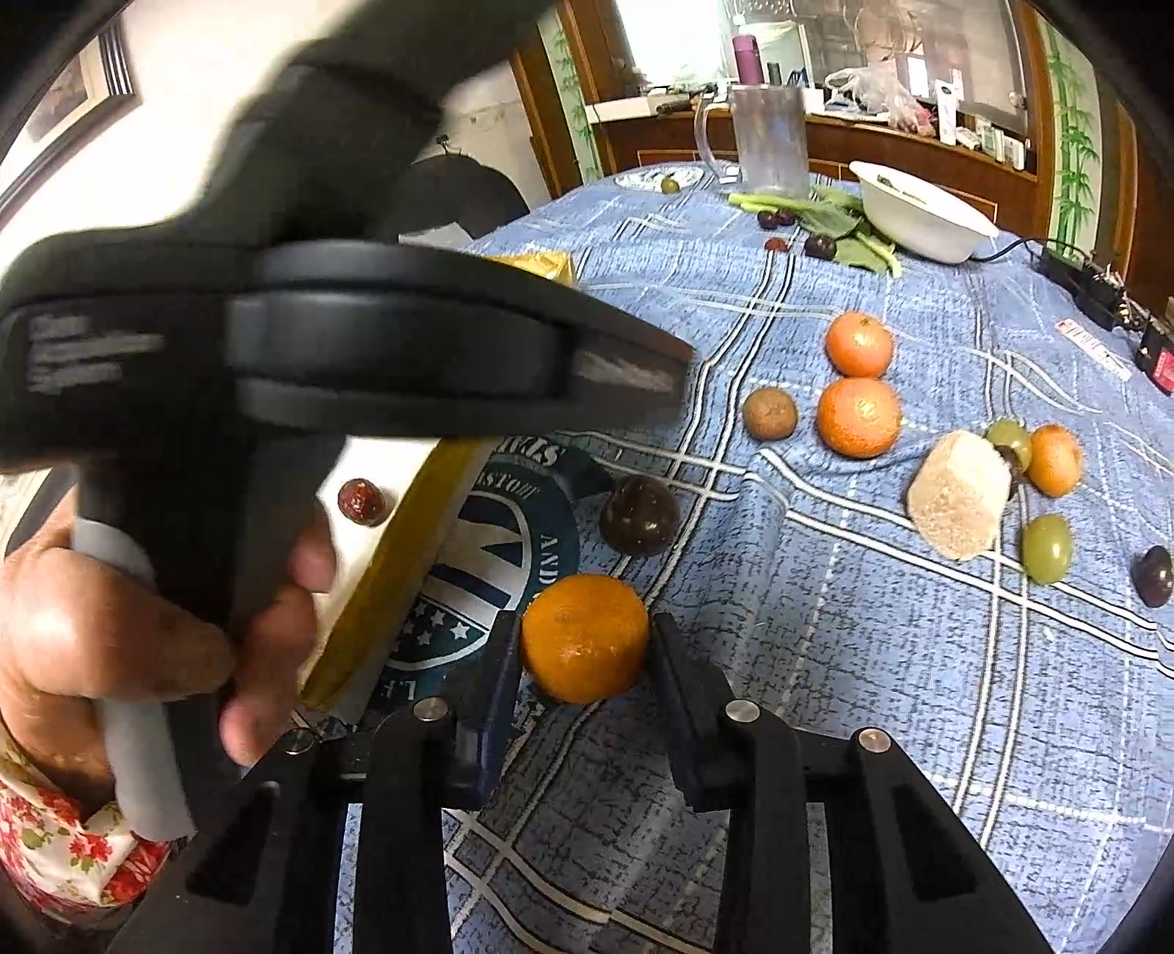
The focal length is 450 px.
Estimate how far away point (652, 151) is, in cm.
95.0
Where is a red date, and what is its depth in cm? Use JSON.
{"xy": [362, 501], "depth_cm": 18.1}
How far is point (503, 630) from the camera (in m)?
0.109
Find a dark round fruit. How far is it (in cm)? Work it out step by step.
Location: (639, 514)
Edge pixels: (623, 553), (659, 481)
Size in the image = √((659 - 623)² + (553 - 481)²) = 80 px
Physical size ≈ 2.7 cm
Distance = focal length × physical size / size in the image = 450 × 2.7 / 80 = 15.2 cm
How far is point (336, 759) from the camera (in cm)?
6.2
